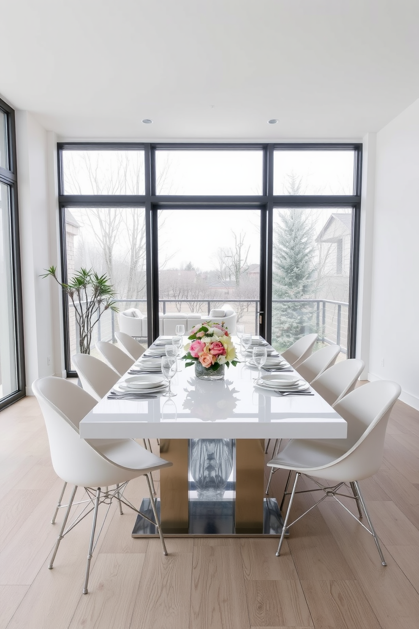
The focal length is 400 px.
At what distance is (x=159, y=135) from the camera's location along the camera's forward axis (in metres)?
4.94

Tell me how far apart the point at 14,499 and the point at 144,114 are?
384cm

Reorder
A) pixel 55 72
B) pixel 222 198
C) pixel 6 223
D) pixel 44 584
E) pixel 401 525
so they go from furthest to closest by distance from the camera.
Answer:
pixel 222 198 → pixel 6 223 → pixel 55 72 → pixel 401 525 → pixel 44 584

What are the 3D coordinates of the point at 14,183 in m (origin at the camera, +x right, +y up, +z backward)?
(-2.09, 1.41, -4.33)

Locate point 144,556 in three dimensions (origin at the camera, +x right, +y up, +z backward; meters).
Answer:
(-0.30, -1.13, -1.88)

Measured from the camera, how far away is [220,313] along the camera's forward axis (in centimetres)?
527

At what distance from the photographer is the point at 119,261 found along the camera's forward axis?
17.3 feet

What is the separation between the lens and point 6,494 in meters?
2.45

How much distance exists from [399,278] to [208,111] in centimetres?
273

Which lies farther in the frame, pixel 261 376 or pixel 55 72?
pixel 55 72

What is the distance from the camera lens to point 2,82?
3691 mm

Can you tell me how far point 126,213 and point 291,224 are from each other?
2.16m

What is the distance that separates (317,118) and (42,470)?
14.3 ft

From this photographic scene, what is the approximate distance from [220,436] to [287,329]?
400 centimetres

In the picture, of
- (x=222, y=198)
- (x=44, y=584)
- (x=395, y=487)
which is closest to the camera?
(x=44, y=584)

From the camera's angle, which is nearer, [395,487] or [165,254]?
[395,487]

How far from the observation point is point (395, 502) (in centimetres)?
236

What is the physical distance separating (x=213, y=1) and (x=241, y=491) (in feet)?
9.98

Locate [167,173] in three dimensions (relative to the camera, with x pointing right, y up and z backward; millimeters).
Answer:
(-546, 1810, -5172)

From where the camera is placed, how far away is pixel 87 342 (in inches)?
190

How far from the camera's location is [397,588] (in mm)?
1669

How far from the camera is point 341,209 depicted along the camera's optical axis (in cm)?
525

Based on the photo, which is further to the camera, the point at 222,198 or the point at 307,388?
the point at 222,198
